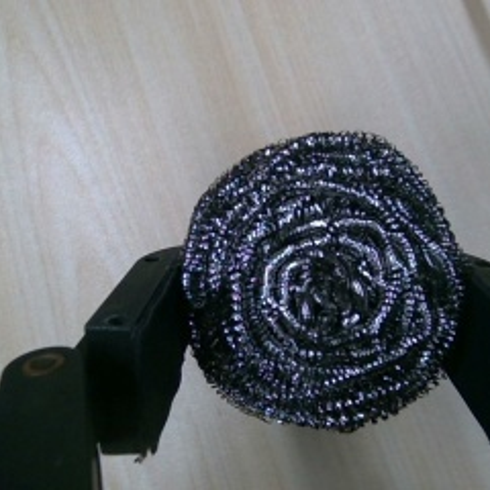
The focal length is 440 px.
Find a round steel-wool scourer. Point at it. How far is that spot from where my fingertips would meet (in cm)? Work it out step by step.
Where the fingertips would meet: at (301, 278), depth: about 11.2 cm
Round steel-wool scourer: at (323, 258), depth: about 6.8 cm
Ahead = object depth - fingertip depth = 6.8 - 11.2 = -4.4 cm
Right of the fingertips: about 0.0 cm
Down from the fingertips: about -0.6 cm
Straight-line distance = sqrt(ahead^2 + right^2 + down^2) = sqrt((-4.4)^2 + 0.0^2 + (-0.6)^2) = 4.4 cm
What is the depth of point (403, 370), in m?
0.070
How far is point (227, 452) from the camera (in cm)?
14.0
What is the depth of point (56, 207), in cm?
14.7
